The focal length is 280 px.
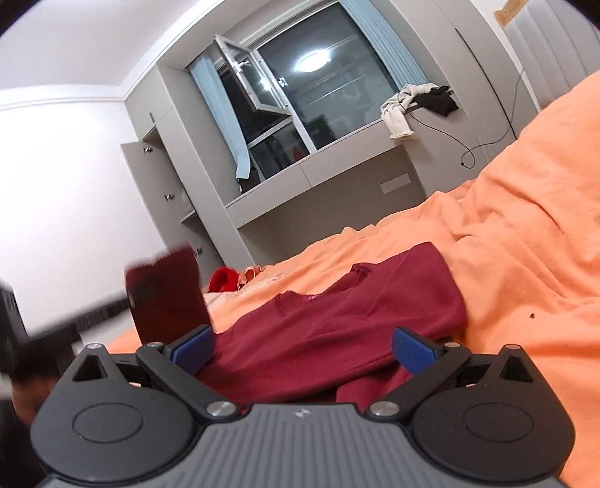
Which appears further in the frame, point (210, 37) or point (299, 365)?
point (210, 37)

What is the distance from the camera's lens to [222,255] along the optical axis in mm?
2234

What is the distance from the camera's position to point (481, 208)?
37.8cm

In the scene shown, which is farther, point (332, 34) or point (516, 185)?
point (332, 34)

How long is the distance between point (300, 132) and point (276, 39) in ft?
3.658

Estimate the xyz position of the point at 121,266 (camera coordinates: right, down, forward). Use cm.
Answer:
(-134.8, 2.9, 172.5)

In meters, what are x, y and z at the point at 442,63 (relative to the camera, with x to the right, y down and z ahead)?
(0.846, -1.221, 1.222)

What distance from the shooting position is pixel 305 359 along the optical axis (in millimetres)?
286

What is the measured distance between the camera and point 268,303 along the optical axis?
1.656 feet

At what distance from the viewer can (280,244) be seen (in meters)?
2.549

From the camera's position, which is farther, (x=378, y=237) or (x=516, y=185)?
(x=378, y=237)

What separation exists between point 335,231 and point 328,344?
2.159 m

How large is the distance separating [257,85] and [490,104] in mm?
1801

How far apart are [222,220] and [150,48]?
1.893 m

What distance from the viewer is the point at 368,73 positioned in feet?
6.917

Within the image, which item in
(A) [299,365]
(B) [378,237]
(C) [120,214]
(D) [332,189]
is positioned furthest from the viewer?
(D) [332,189]

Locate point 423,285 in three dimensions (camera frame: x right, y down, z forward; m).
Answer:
(0.128, 0.024, 0.278)

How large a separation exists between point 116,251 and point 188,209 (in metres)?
0.858

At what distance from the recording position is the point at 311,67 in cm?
220.8

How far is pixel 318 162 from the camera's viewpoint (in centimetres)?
174.4

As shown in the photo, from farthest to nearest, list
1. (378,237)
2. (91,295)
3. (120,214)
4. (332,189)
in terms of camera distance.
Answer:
(332,189)
(120,214)
(91,295)
(378,237)

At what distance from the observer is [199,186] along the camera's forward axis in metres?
2.082

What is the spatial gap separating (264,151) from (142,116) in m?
1.289
